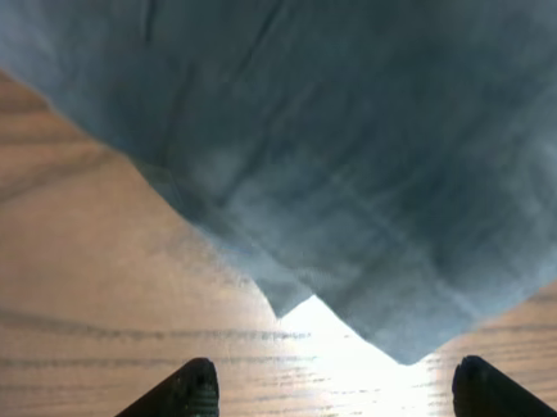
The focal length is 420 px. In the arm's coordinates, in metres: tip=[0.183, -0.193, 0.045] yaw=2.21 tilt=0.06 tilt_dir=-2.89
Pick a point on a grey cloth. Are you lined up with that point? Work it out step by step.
Grey cloth: pixel (408, 148)
Going straight down, the gripper lands at: (330, 263)
Error right in the image: about 0.022 m
Error up in the image: about 0.043 m
Image right, in the arm's axes = (cos(yaw), sin(yaw)) = (cos(2.21), sin(2.21)) = (-0.597, 0.803)
Image up, in the arm's axes = (-sin(yaw), cos(yaw)) = (-0.803, -0.597)
Move = error right * image right + error up * image up = 0.022 * (-0.597, 0.803) + 0.043 * (-0.803, -0.597) = (-0.048, -0.008) m
New position = tip + move = (0.183, -0.193) + (-0.048, -0.008) = (0.135, -0.201) m
Distance to move = sqrt((-0.048)^2 + (-0.008)^2) = 0.049 m
Lined up (within 0.02 m)? 0.049 >= 0.02, so no
